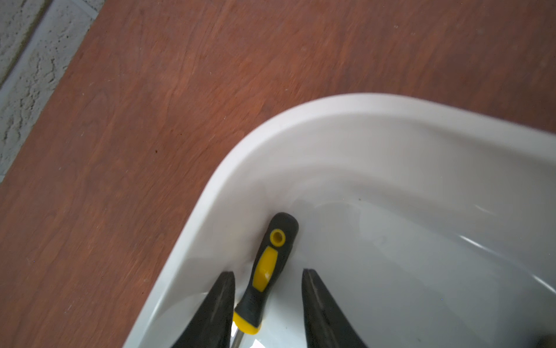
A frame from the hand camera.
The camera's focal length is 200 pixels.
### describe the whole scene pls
A smooth white bin with rounded corners sits on a reddish-brown wood-look surface, with a bit of pale textured wall at the top left. Inside it, a tool with a black-and-yellow handle lies near the left side, close to two dark gripper fingers. Part of a dark object also shows at the lower right edge.

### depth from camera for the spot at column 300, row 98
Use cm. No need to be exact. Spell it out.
thirteen centimetres

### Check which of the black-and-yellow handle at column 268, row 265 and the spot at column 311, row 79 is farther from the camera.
the spot at column 311, row 79

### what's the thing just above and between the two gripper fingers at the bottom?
A black-and-yellow tool handle

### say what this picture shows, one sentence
A gripper reaches into a white bin holding a hand tool with a black-and-yellow handle.

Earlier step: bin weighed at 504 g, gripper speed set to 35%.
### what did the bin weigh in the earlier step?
504 g

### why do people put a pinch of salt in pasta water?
It seasons the pasta as it cooks.

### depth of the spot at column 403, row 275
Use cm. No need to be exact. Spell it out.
ten centimetres

